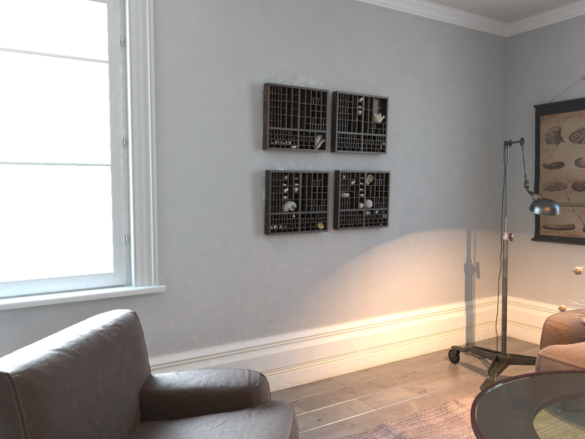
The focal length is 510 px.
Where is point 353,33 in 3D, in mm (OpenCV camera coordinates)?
(436, -1295, 3593)

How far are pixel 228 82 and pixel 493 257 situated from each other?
285cm

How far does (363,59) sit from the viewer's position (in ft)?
12.0

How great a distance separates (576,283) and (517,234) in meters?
0.63

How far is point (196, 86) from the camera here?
2.99 meters

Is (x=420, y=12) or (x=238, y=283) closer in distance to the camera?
(x=238, y=283)

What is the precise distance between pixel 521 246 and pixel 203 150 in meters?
2.97

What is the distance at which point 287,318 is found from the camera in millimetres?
3396

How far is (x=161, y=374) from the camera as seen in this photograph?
2230mm

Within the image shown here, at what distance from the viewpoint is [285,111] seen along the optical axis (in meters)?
3.24

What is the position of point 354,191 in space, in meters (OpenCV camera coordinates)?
(0.44, -0.18, 3.56)

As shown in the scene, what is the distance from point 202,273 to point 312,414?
105 cm

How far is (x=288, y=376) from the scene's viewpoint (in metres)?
3.37

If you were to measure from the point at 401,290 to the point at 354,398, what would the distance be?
105cm

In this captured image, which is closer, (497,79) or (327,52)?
(327,52)

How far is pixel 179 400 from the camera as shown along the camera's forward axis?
206 centimetres

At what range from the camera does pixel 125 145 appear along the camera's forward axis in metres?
2.85

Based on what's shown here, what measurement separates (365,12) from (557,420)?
2890 mm

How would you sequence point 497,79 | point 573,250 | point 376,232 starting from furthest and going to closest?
point 497,79, point 573,250, point 376,232

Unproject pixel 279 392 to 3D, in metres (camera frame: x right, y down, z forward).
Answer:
(-0.08, 1.15, 3.28)

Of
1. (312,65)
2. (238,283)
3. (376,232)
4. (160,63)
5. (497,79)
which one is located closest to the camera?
(160,63)

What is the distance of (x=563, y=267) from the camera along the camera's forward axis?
4.11m

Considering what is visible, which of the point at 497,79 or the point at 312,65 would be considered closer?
the point at 312,65
